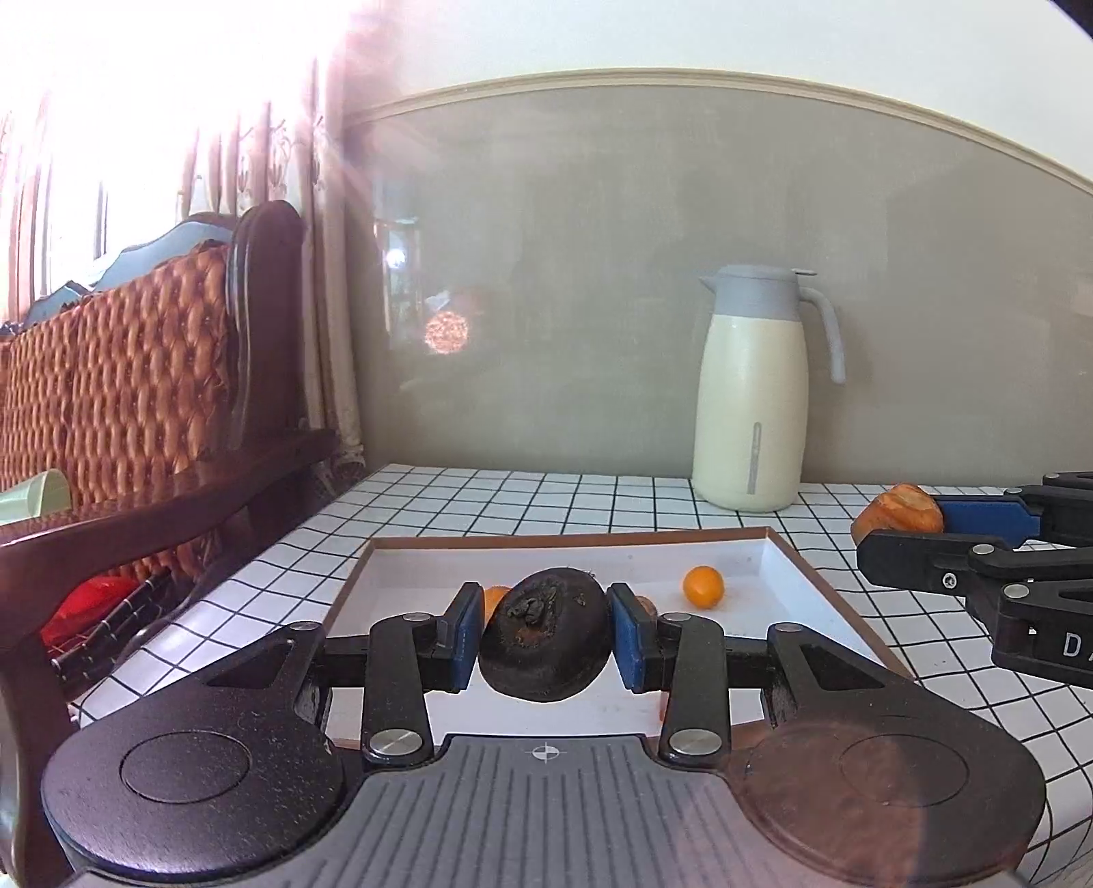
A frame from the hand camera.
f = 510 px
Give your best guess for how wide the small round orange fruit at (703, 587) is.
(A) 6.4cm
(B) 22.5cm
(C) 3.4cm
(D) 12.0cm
C
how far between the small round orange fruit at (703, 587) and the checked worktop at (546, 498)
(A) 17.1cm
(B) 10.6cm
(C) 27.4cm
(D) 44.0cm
C
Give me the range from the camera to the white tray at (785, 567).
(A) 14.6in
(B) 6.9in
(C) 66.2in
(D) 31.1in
A
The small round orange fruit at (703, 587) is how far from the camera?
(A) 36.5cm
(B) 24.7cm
A
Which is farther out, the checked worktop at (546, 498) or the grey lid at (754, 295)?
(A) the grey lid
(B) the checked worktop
B
